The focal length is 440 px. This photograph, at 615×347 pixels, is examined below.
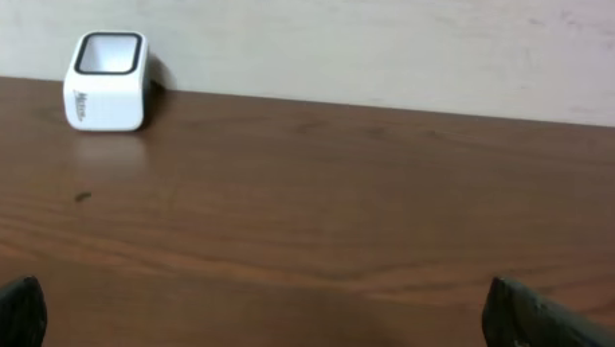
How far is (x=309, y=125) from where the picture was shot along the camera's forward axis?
0.55 m

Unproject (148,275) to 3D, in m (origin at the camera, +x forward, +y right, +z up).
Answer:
(0.318, -0.120, -0.076)

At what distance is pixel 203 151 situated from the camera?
476 mm

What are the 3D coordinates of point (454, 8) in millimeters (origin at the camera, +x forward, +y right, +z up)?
(557, 182, 206)

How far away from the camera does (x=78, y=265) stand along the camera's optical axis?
0.32 metres

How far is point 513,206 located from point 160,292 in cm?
34.1

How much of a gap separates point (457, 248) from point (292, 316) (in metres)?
0.16

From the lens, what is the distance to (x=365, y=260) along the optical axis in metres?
0.36

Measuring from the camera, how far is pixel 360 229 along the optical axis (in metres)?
0.39

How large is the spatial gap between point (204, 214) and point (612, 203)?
0.41 m

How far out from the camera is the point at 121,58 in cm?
50.3

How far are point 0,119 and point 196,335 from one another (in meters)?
0.41

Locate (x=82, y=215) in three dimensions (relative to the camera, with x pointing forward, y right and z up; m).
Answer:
(0.364, -0.197, -0.037)

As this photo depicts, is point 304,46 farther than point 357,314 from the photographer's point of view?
Yes

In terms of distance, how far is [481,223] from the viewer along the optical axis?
417 mm

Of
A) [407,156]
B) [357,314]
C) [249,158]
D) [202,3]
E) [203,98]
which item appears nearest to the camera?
[357,314]

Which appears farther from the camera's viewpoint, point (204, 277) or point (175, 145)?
point (175, 145)

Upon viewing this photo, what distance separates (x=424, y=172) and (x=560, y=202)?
0.13 meters

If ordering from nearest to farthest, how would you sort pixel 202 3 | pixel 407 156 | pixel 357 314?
1. pixel 357 314
2. pixel 407 156
3. pixel 202 3

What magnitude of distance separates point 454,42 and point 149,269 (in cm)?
46.8

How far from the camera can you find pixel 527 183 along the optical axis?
1.596 feet

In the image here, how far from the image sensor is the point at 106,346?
0.27 metres

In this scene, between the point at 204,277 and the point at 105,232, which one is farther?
the point at 105,232
